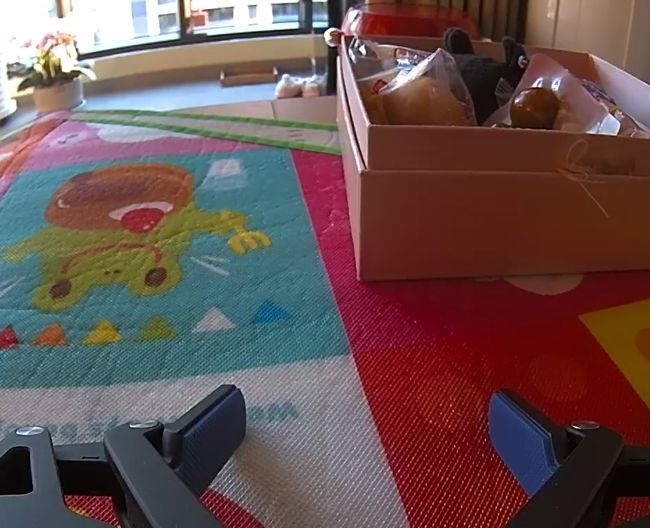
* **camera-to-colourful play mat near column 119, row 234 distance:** 0.253 m
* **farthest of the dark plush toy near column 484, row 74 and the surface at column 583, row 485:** The dark plush toy near column 484, row 74
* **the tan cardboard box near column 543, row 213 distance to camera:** 0.199 m
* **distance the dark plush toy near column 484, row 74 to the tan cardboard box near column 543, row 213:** 0.105 m
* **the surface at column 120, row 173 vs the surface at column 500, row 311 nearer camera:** The surface at column 500, row 311
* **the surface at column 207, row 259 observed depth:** 0.234 m
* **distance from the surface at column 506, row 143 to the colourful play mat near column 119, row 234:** 0.188 m
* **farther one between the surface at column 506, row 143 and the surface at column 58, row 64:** The surface at column 58, row 64
